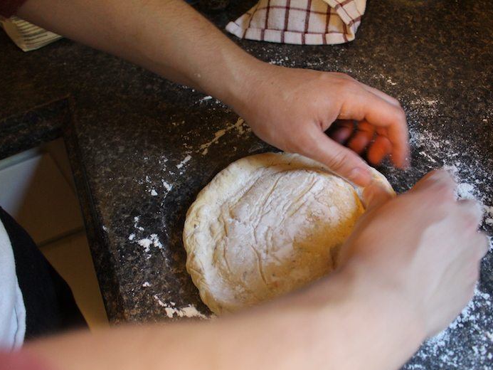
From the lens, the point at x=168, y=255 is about 669 millimeters away.
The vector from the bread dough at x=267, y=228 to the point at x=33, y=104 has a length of 357 millimeters.
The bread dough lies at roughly 653 millimeters from the camera.
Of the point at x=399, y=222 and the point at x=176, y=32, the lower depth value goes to the point at x=399, y=222.
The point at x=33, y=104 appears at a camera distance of 807 millimeters.
